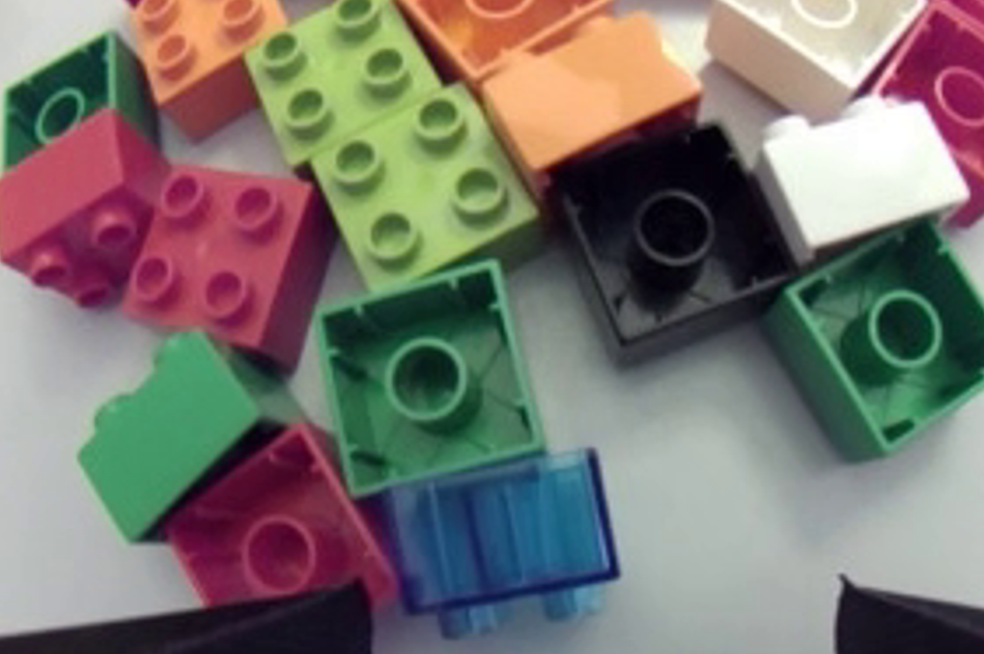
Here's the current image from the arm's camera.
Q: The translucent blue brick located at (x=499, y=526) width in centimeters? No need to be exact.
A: About 2 cm.
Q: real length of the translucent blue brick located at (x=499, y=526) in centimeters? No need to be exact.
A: About 3 cm.
